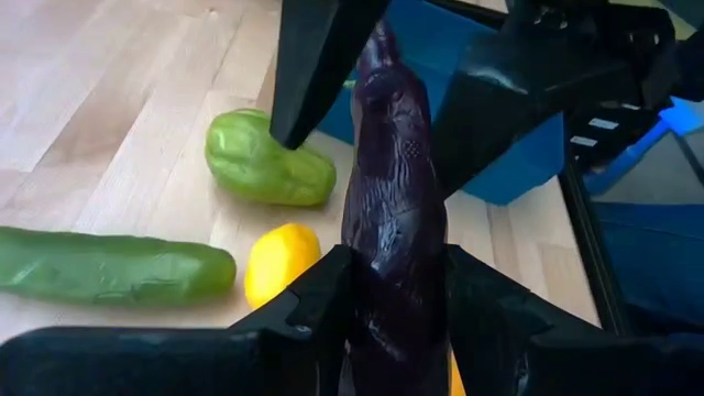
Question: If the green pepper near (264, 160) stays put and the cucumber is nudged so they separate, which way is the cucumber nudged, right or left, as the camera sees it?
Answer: left

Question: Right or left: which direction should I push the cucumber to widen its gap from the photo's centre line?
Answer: left

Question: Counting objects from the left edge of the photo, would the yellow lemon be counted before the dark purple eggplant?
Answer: yes

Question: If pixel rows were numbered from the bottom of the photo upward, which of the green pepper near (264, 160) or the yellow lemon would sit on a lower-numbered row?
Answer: the yellow lemon

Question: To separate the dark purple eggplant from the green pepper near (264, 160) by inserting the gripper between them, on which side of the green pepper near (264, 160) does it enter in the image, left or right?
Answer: right

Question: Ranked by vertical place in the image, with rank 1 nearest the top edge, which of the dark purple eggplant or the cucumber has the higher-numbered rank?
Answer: the cucumber

